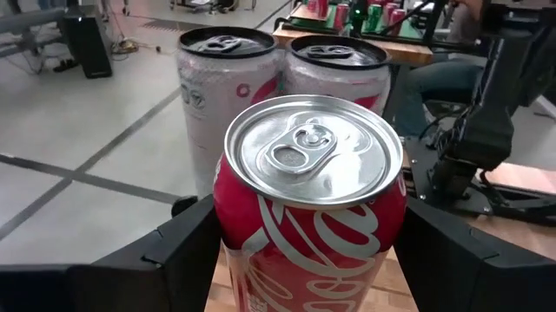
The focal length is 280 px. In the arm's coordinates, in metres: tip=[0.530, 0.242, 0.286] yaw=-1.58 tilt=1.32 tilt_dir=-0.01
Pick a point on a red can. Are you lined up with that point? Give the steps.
Red can: pixel (313, 216)
Spot straight below the gripper: (305, 207)
Gap right in the picture ≈ -0.001 m
Gap up in the picture ≈ -0.026 m
Picture right, in the arm's axes = (cos(yaw), sin(yaw)) = (cos(-1.58), sin(-1.58)) = (-0.009, -1.000)
Picture up, in the arm's axes = (-sin(yaw), cos(yaw)) = (1.000, -0.009)
Move = gap right × picture right + gap up × picture up = -0.001 × (-0.009, -1.000) + (-0.026) × (1.000, -0.009) = (-0.026, 0.001) m
Goal = tip + move = (0.530, 0.242) + (-0.026, 0.001) = (0.504, 0.243) m
Length of the move = √((-0.026)² + 0.001²) = 0.026 m
Lined up (within 0.02 m)? 0.026 ≥ 0.02, so no
